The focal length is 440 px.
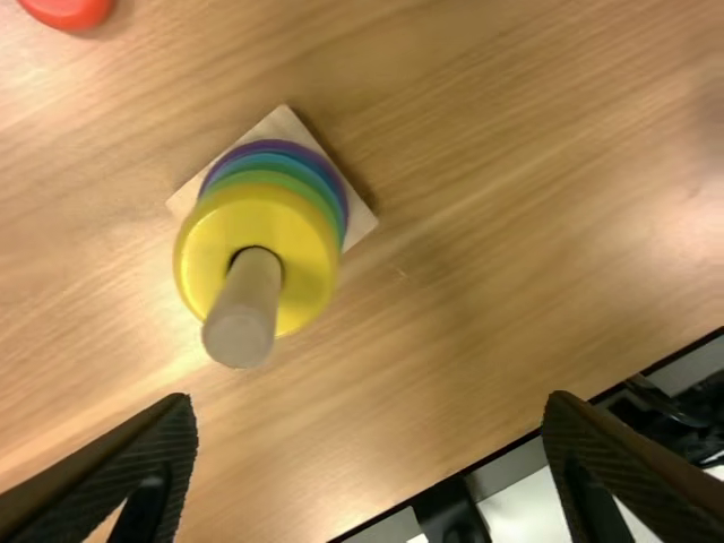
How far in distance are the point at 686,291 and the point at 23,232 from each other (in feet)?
1.44

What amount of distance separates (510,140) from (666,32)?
0.12 m

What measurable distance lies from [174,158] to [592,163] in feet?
0.85

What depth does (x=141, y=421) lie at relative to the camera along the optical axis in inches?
2.95

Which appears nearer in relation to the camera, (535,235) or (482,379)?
(535,235)

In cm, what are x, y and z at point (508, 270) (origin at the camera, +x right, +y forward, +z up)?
(9.6, 29.9, -0.1)

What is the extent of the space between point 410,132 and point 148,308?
18.9 centimetres

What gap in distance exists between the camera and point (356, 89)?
252mm

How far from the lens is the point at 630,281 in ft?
1.04

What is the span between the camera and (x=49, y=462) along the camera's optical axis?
282 millimetres

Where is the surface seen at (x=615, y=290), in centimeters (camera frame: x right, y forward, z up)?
(18.0, 31.6, -1.5)

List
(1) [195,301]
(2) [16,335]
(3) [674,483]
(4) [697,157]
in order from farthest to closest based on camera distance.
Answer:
(4) [697,157]
(2) [16,335]
(1) [195,301]
(3) [674,483]

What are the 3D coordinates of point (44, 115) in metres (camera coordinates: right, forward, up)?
(-0.168, 0.230, 0.081)

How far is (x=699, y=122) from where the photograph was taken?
0.29 meters

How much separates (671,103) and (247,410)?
0.34 meters

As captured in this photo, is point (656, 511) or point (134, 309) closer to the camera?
point (656, 511)

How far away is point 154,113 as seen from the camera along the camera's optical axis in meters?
0.24

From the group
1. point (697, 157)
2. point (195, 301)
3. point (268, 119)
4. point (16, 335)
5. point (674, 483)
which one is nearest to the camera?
point (674, 483)

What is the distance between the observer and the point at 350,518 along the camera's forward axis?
333 millimetres

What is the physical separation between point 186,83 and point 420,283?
0.18m

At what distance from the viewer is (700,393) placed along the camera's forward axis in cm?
35.7

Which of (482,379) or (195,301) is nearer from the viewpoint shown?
(195,301)

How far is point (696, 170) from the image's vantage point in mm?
301
